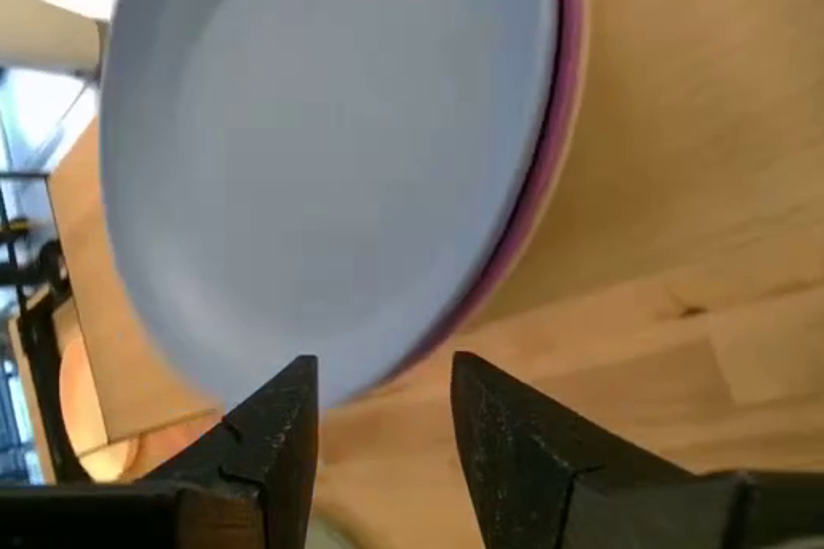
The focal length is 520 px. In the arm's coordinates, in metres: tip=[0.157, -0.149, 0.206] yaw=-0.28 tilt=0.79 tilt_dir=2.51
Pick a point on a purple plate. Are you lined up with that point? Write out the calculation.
Purple plate: at (554, 152)
Going straight down, the gripper lands at: (648, 288)
Offset right in the picture ≈ 0.021 m, ignoring height (the point only appears left of the landing spot because of the viewpoint)
Offset up in the picture ≈ 0.048 m
Picture right, in the arm's axes = (cos(yaw), sin(yaw)) = (cos(-0.28), sin(-0.28)) = (0.961, -0.276)
Picture up, in the arm's axes = (-sin(yaw), cos(yaw)) = (0.276, 0.961)
Move = offset right * picture right + offset up * picture up = 0.021 * (0.961, -0.276) + 0.048 * (0.276, 0.961) = (0.033, 0.040) m
Goal = tip + move = (0.157, -0.149) + (0.033, 0.040) = (0.190, -0.109) m
Distance to move = sqrt(0.033^2 + 0.040^2) = 0.052 m
Lined up (within 0.02 m)? 0.052 >= 0.02, so no
